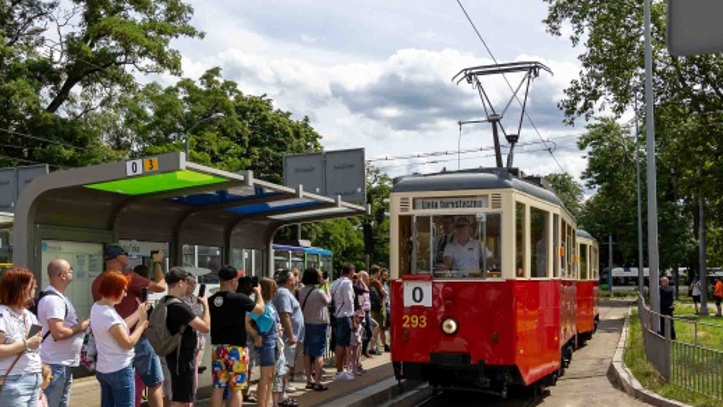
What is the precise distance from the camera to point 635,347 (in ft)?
67.2

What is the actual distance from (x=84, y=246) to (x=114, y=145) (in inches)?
895

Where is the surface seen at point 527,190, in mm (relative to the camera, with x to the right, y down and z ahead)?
(2154, -161, 12117)

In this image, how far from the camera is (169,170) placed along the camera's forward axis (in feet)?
30.7

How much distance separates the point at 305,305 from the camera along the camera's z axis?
42.2 feet

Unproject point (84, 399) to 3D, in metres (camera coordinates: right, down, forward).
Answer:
(-3.84, 2.71, 12.34)

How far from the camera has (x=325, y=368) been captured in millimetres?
16530

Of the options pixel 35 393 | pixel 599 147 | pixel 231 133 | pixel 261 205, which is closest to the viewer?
pixel 35 393

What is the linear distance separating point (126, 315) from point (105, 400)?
1453 millimetres

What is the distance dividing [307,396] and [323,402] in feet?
2.35

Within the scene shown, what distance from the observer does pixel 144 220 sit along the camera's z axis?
1270cm

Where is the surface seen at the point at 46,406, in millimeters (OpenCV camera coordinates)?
(-2363, 1518, 6659)

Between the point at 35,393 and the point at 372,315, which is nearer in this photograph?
the point at 35,393

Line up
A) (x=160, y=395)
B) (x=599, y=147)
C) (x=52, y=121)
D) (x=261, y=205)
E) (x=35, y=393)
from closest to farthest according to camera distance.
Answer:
1. (x=35, y=393)
2. (x=160, y=395)
3. (x=261, y=205)
4. (x=52, y=121)
5. (x=599, y=147)

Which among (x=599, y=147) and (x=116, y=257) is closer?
(x=116, y=257)

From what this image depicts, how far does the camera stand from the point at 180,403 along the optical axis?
795cm

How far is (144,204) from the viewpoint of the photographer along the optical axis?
12.4m

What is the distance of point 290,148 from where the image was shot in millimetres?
57811

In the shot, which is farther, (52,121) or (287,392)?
(52,121)

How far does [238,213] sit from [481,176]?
426 centimetres

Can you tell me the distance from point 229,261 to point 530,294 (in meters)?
5.14

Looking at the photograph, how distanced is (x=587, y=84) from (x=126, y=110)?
1678cm

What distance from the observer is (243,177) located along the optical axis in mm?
10288
